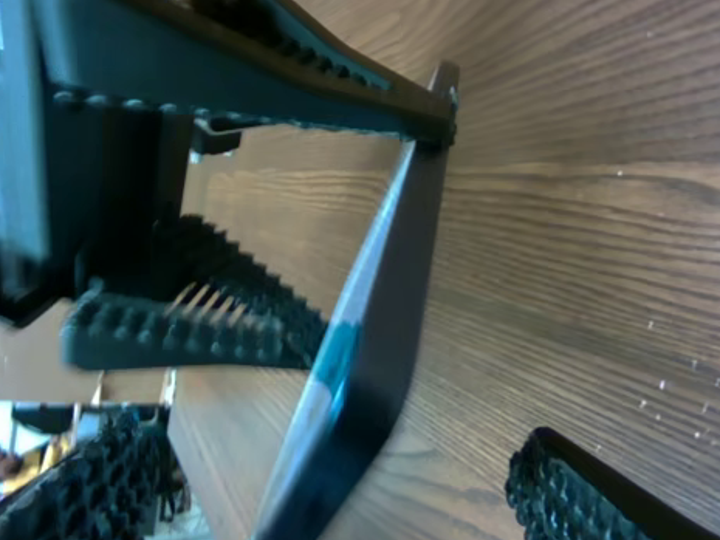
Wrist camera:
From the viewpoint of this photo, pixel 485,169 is 28.3 cm away.
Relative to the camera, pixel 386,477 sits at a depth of 32.4 cm.
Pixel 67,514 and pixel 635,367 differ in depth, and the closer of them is pixel 67,514.
